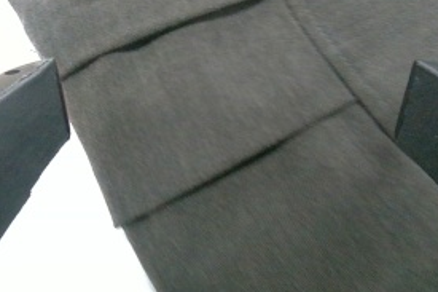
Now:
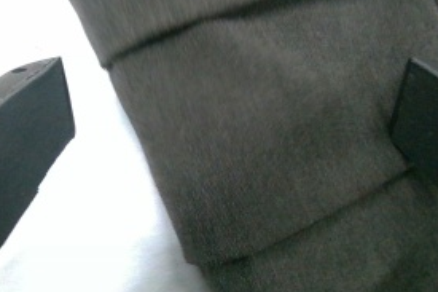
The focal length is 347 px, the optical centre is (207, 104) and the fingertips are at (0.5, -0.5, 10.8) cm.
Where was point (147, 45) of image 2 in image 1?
[80, 70]
